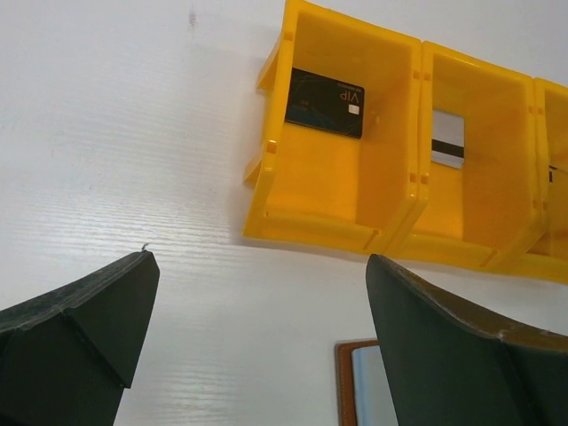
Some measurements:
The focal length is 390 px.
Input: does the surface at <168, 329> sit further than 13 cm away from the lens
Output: Yes
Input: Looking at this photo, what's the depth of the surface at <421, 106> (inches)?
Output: Seen from the camera, the surface at <421, 106> lies at a depth of 12.2 in.
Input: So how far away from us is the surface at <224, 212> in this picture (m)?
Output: Relative to the camera, the surface at <224, 212> sits at a depth of 0.325 m.
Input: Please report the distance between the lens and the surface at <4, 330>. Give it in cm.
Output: The surface at <4, 330> is at a depth of 7.0 cm.
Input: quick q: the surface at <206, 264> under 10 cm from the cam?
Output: No
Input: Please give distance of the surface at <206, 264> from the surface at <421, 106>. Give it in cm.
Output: The straight-line distance between the surface at <206, 264> and the surface at <421, 106> is 21.4 cm.
